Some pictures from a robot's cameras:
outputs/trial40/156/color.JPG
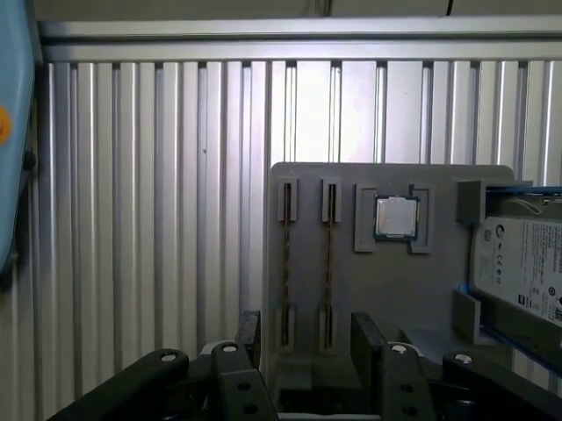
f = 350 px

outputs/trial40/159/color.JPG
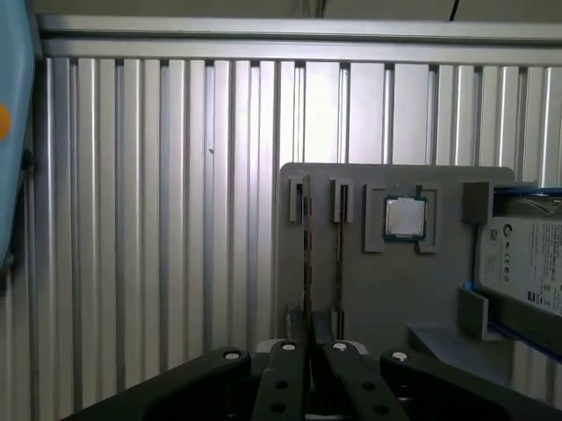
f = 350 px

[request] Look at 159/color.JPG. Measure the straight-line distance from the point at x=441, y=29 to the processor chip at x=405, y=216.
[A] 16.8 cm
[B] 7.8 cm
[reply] A
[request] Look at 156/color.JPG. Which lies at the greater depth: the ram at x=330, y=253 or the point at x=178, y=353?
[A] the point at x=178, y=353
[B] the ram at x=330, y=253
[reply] B
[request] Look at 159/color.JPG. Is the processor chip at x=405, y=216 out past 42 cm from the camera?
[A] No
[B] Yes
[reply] A
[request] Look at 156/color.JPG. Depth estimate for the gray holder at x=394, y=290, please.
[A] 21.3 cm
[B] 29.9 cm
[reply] B
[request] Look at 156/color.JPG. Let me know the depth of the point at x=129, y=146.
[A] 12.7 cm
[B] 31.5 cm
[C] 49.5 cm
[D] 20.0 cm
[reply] B
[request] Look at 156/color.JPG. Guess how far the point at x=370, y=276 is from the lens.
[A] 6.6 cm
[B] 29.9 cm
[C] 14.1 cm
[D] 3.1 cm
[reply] B
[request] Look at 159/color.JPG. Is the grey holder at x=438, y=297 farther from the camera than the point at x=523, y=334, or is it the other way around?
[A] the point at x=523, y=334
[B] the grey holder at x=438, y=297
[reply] B
